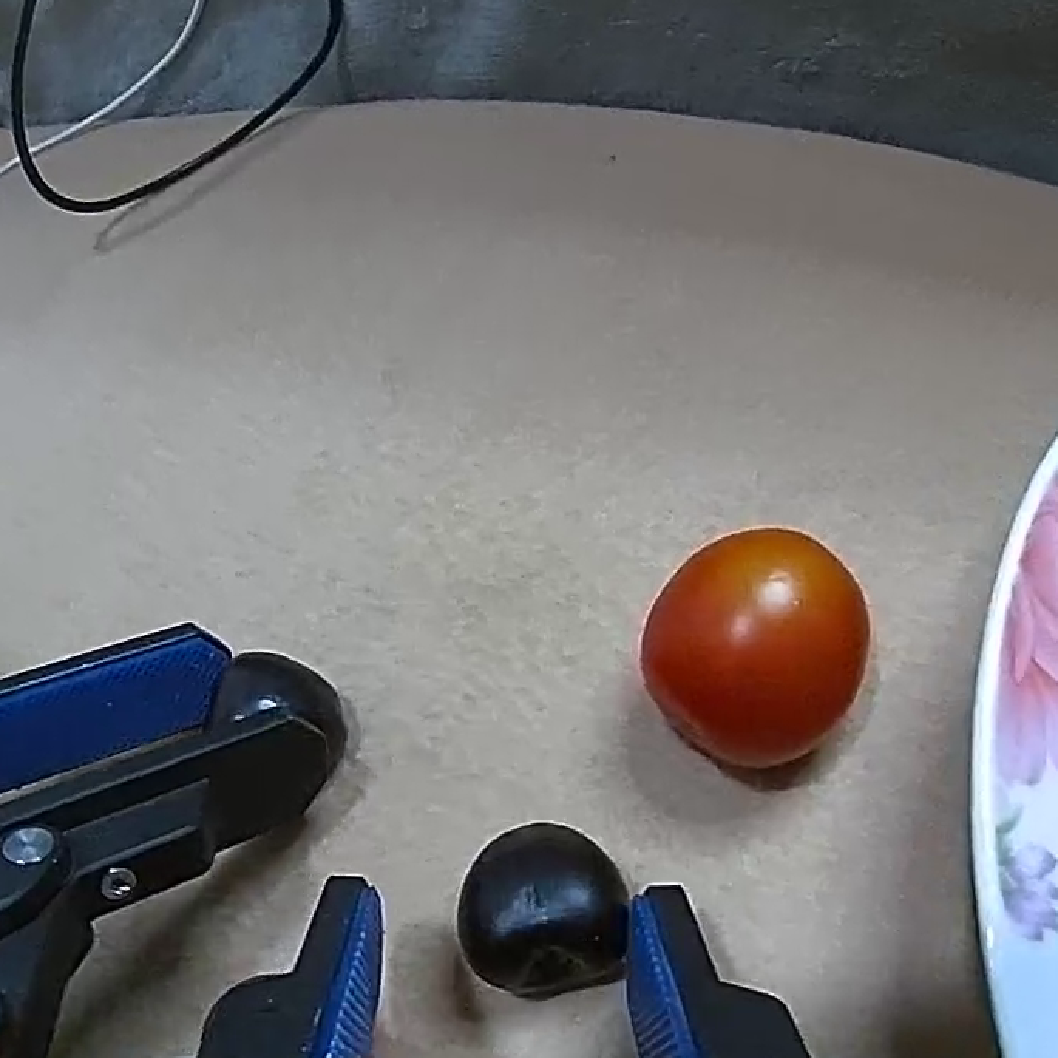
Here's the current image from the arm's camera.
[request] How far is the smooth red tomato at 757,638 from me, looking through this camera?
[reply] Roughly 4.7 inches from the viewpoint.
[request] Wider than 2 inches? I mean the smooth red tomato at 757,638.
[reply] Nope.
